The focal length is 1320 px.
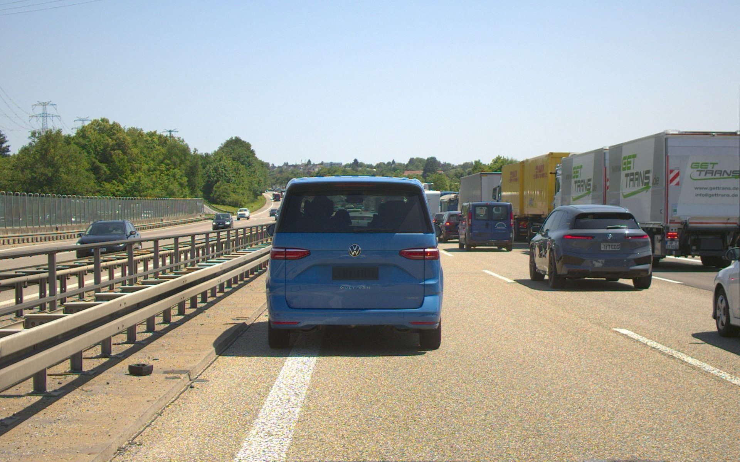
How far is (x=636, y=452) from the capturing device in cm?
832

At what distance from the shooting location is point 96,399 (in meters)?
9.95

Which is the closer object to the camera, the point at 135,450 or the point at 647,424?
the point at 135,450

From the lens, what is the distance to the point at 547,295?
24.1 m

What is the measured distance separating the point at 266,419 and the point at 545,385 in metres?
2.96

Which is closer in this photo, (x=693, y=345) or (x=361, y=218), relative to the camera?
(x=361, y=218)

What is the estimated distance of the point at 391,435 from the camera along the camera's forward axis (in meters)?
8.98

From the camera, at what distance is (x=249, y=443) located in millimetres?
8664

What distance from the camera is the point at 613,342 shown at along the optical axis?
1535 cm

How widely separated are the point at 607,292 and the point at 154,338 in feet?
40.9

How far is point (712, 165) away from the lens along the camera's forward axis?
3422 centimetres

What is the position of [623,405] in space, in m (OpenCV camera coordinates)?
(2.01, 1.40, 10.38)

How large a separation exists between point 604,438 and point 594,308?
1234 centimetres

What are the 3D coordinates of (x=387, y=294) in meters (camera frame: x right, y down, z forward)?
(0.21, 0.69, 13.39)

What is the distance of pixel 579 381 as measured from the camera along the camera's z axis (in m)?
11.8

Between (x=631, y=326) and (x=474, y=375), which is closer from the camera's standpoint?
(x=474, y=375)

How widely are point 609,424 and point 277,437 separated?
95.3 inches

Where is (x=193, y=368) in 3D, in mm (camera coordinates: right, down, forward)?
(-1581, 1285, 11979)

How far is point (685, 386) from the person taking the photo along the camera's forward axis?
11.5 metres

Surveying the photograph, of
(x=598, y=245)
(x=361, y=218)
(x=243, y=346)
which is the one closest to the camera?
(x=361, y=218)

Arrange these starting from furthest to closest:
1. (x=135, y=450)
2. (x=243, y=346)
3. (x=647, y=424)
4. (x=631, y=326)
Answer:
(x=631, y=326) → (x=243, y=346) → (x=647, y=424) → (x=135, y=450)

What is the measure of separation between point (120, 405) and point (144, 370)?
4.68ft

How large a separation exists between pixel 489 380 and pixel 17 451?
511cm
